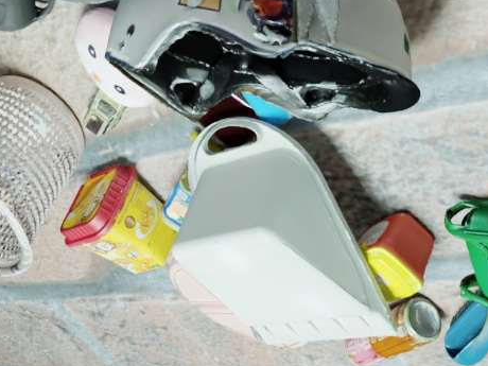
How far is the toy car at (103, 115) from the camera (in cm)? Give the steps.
Endpoints: (111, 99), (90, 132)
Actual size ≈ 4.8 cm
Size in the image = √((111 − 90)² + (132 − 99)²) = 39 px
Focal length ≈ 970 px
Depth = focal length × actual size ÷ size in the image = 970 × 4.8 ÷ 39 = 119.4 cm
